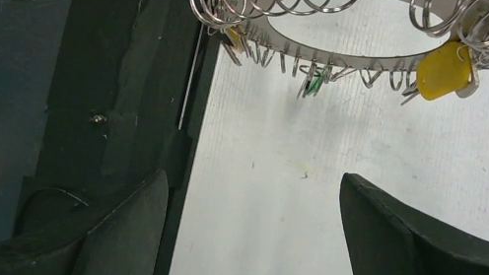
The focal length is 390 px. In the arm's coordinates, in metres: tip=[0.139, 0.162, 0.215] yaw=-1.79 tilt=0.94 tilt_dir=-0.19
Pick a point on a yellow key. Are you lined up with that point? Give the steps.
Yellow key: at (447, 75)
Where the gripper would land, going straight down: (266, 170)
Gap right in the image ≈ 0.091 m
Gap up in the image ≈ 0.050 m
Image right, in the arm's axes = (cos(yaw), sin(yaw)) = (cos(-1.79), sin(-1.79)) = (-0.217, -0.976)
Image up, in the arm's axes = (-sin(yaw), cos(yaw)) = (0.976, -0.217)
Move = gap right × image right + gap up × image up = 0.091 × (-0.217, -0.976) + 0.050 × (0.976, -0.217) = (0.029, -0.100) m
New position = tip + move = (0.139, 0.162) + (0.029, -0.100) = (0.168, 0.062) m
Distance to move = √(0.029² + (-0.100)²) = 0.104 m
Lined up (within 0.02 m)? 0.104 ≥ 0.02, so no
